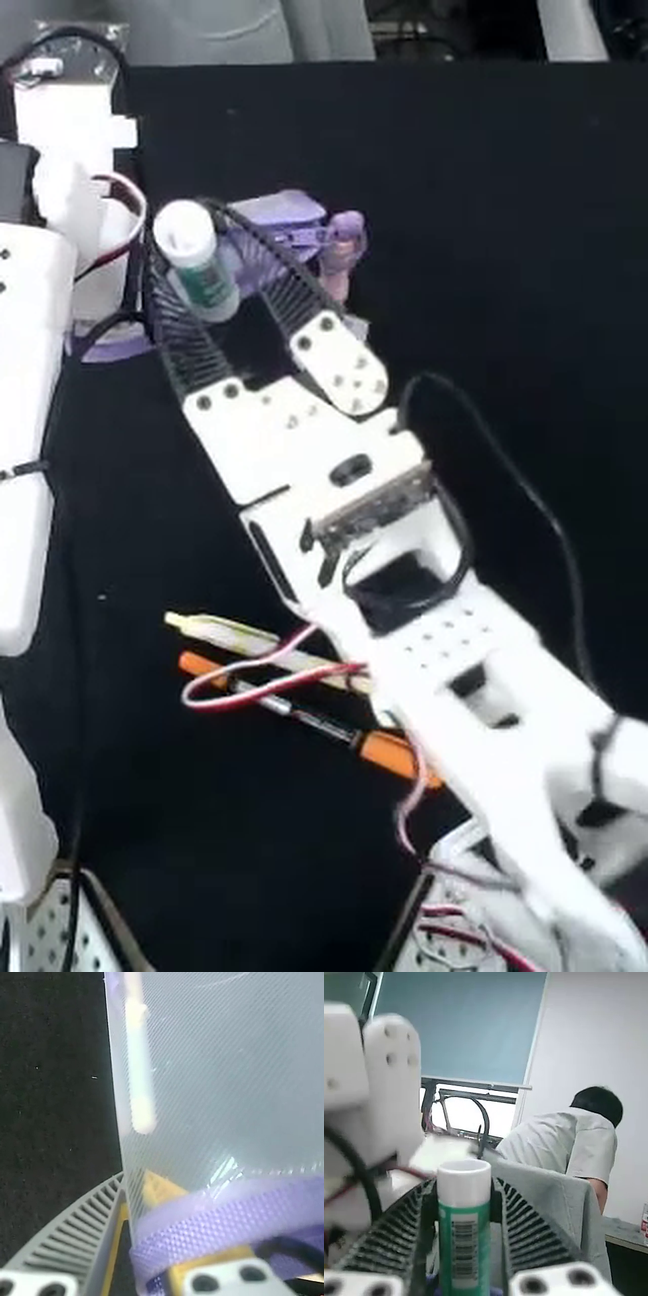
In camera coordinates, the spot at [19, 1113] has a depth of 24 cm.
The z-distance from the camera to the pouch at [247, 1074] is 18 cm.
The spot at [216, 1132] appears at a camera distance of 18 cm.
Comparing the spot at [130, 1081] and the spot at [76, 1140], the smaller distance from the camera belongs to the spot at [130, 1081].
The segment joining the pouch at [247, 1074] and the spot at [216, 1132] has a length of 4 cm.
